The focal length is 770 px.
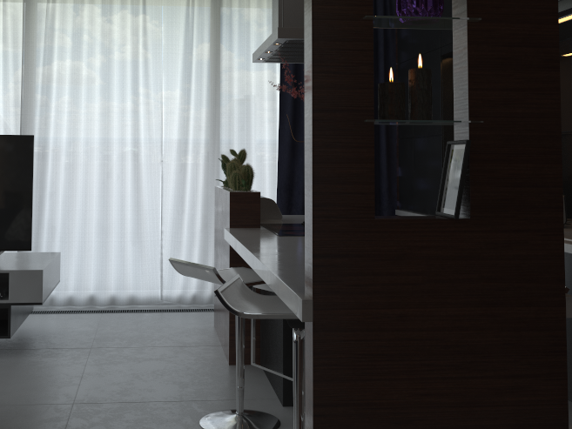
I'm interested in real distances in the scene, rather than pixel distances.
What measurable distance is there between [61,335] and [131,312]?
32.9 inches

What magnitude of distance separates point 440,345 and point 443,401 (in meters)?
0.15

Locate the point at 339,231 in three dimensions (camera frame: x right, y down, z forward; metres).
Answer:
(0.15, 0.05, 2.17)

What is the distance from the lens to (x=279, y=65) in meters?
6.15

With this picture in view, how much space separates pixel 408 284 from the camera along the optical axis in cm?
221

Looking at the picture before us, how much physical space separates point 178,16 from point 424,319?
171 inches

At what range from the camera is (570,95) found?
15.1 feet

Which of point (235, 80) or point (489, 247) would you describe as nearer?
point (489, 247)

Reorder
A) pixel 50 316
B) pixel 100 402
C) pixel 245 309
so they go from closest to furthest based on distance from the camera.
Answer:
pixel 245 309 < pixel 100 402 < pixel 50 316

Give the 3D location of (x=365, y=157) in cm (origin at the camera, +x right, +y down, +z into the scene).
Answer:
(22, -16, 217)

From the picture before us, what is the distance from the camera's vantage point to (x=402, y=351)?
222 cm

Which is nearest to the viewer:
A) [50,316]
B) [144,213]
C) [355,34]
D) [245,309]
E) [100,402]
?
[355,34]

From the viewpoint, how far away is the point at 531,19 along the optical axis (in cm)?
223

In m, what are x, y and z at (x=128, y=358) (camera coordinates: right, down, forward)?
(-0.91, 0.82, 4.51)

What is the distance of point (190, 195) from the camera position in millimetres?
6103

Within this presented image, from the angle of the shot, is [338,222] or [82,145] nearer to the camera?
[338,222]

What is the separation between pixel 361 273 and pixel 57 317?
3.95m

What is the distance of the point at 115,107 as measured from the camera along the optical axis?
5.97m

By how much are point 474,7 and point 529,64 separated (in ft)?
0.75

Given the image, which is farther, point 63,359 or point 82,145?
point 82,145

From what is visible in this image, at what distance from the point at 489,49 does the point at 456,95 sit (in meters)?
0.17

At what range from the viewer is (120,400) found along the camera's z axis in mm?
3751

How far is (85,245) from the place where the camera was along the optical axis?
5952 mm
